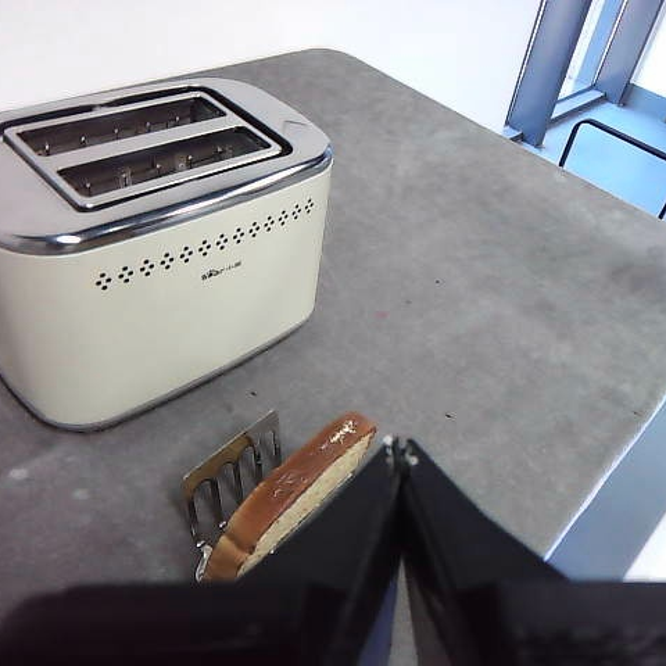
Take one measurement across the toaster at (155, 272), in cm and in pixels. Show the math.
Physical size ≈ 22.7 cm
Opposite edges: (118, 90), (179, 390)
Size in the image = √((179 - 118)² + (390 - 90)²) = 306 px
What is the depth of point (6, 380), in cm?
45.8
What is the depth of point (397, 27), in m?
1.26
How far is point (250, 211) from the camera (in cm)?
42.4
